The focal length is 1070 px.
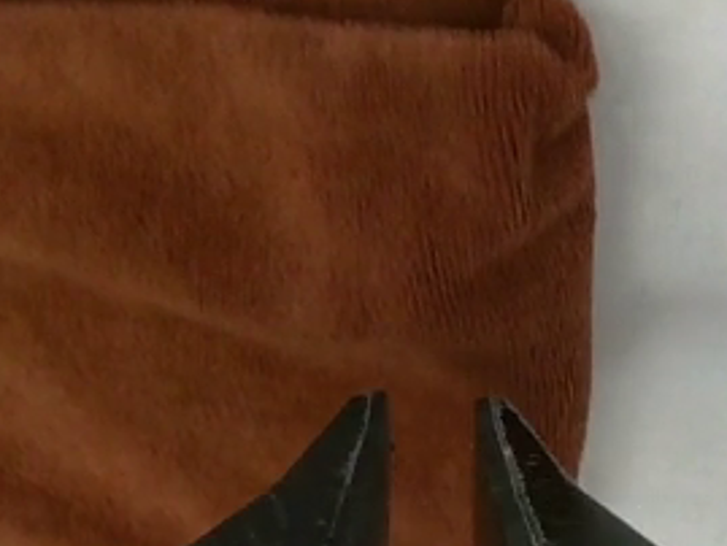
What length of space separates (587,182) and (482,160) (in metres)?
0.016

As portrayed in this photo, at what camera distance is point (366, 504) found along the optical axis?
0.408 feet

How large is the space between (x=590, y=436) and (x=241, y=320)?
0.063 meters

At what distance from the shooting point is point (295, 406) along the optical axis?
0.184 metres

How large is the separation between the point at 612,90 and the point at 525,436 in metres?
0.060

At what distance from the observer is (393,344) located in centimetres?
17.0

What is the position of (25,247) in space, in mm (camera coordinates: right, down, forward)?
(-55, -4, 179)

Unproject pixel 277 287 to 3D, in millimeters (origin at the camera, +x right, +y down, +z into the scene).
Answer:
(-13, 2, 171)

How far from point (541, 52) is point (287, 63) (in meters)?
0.037

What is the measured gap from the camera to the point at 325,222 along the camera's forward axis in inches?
6.48

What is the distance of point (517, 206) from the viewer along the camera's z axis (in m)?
0.157

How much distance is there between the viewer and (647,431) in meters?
0.179

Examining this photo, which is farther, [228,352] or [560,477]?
[228,352]

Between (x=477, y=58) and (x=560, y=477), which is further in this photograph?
(x=477, y=58)

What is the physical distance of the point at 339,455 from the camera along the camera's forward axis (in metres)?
0.119

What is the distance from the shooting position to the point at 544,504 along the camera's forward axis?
3.99 inches

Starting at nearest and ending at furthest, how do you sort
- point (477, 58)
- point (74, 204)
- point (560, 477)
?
point (560, 477) → point (477, 58) → point (74, 204)

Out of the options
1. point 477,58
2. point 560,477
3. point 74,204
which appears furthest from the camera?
point 74,204

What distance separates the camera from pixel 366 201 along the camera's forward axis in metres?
0.162

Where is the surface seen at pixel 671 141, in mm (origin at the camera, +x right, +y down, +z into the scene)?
(46, -20, 158)

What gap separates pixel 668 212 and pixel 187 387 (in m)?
0.086

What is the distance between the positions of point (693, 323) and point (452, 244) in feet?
0.139
